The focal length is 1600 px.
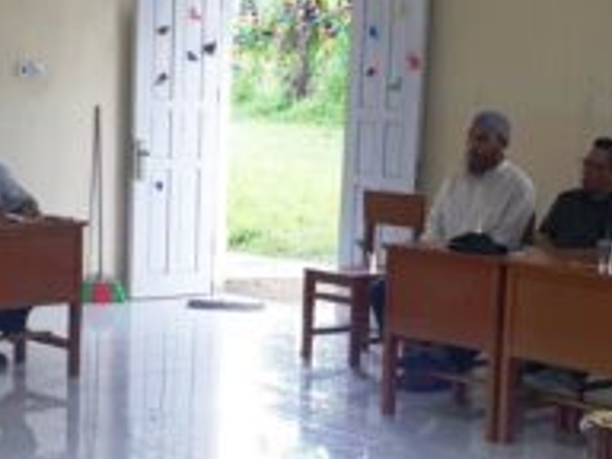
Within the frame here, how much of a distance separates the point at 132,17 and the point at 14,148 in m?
1.13

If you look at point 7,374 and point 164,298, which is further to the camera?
point 164,298

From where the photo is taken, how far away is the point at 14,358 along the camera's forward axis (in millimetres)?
7453

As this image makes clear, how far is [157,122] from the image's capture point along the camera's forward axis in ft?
32.2

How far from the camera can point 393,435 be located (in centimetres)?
627

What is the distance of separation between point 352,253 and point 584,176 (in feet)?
7.93

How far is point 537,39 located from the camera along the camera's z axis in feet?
27.4

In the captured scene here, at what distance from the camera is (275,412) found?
6615 mm

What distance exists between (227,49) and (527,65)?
232cm

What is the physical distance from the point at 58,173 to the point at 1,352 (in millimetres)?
2200

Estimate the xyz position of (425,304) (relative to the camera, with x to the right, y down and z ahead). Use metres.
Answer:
(0.48, 0.31, 6.56)

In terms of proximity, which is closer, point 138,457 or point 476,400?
point 138,457

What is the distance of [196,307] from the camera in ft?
31.1

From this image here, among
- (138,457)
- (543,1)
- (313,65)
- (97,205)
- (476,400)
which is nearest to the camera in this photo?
(138,457)

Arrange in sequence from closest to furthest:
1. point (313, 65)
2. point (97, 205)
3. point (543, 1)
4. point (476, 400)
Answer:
1. point (476, 400)
2. point (543, 1)
3. point (97, 205)
4. point (313, 65)

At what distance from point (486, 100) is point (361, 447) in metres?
3.08

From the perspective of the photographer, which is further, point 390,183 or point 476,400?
point 390,183

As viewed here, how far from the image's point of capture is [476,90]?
28.5 ft

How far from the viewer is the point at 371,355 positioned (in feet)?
26.1

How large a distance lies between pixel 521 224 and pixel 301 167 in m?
7.36

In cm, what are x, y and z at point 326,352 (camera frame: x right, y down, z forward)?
(10, 62, 809)

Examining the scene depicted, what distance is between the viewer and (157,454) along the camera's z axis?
19.0 ft

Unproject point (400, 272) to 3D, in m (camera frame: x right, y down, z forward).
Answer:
(0.38, 0.18, 6.66)
